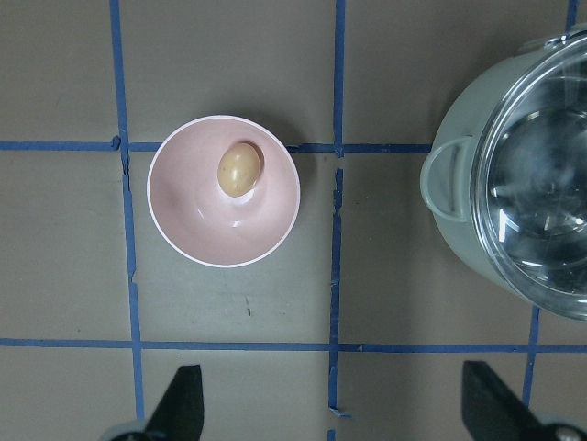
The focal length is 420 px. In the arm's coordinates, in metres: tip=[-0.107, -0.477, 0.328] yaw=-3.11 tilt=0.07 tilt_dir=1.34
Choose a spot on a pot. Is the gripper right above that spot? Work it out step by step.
Pot: at (454, 183)
Where the gripper would land: (311, 222)
Gap right in the picture ≈ 0.118 m
Gap up in the picture ≈ 0.052 m
Picture right, in the arm's axes = (cos(yaw), sin(yaw)) = (cos(-3.11), sin(-3.11)) = (-1.000, -0.032)
Picture up, in the arm's axes = (-sin(yaw), cos(yaw)) = (0.032, -1.000)
Move = gap right × picture right + gap up × picture up = 0.118 × (-1.000, -0.032) + 0.052 × (0.032, -1.000) = (-0.116, -0.056) m
Target = tip + move = (-0.107, -0.477) + (-0.116, -0.056) = (-0.223, -0.533) m
Distance to move = √((-0.116)² + (-0.056)²) = 0.129 m
Lined up (within 0.02 m)? 0.129 ≥ 0.02, so no
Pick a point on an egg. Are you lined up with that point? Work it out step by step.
Egg: at (238, 168)
Where the gripper would land: (311, 222)
Gap right in the picture ≈ -0.077 m
Gap up in the picture ≈ 0.063 m
Picture right, in the arm's axes = (cos(yaw), sin(yaw)) = (cos(-3.11), sin(-3.11)) = (-1.000, -0.032)
Picture up, in the arm's axes = (-sin(yaw), cos(yaw)) = (0.032, -1.000)
Move = gap right × picture right + gap up × picture up = -0.077 × (-1.000, -0.032) + 0.063 × (0.032, -1.000) = (0.079, -0.061) m
Target = tip + move = (-0.107, -0.477) + (0.079, -0.061) = (-0.028, -0.538) m
Distance to move = √(0.079² + (-0.061)²) = 0.100 m
Lined up (within 0.02 m)? 0.100 ≥ 0.02, so no
